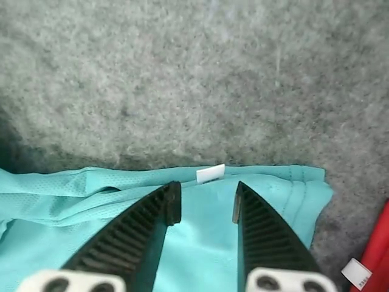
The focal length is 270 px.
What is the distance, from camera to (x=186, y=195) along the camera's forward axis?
15.1 centimetres

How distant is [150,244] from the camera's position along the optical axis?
3.61 inches

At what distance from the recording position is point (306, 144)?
14.9cm

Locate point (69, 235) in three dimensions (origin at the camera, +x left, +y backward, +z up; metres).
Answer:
(0.077, -0.160, -0.052)

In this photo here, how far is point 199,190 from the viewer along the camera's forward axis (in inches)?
5.96

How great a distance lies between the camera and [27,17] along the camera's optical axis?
12.1cm

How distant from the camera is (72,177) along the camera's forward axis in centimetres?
14.7

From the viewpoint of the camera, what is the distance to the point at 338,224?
17.4 cm

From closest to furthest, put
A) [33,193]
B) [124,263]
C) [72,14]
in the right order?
1. [124,263]
2. [72,14]
3. [33,193]

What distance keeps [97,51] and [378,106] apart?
0.14 m

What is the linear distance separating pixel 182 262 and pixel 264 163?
3.27 inches

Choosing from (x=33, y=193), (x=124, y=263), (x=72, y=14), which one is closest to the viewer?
(x=124, y=263)

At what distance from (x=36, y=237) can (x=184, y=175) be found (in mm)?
94

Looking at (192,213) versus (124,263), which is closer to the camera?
(124,263)

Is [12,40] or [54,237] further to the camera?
[54,237]

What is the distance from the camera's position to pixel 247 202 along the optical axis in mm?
117

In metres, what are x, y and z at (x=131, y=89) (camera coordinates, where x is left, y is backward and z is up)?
(0.034, -0.136, 0.028)

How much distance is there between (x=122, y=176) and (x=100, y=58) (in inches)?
2.37

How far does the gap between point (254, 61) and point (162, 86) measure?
0.04 meters

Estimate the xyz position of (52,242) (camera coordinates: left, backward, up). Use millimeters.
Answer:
(87, -162, -57)

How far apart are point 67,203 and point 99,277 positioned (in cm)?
9.1

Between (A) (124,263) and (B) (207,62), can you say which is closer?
(A) (124,263)

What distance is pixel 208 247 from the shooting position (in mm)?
167
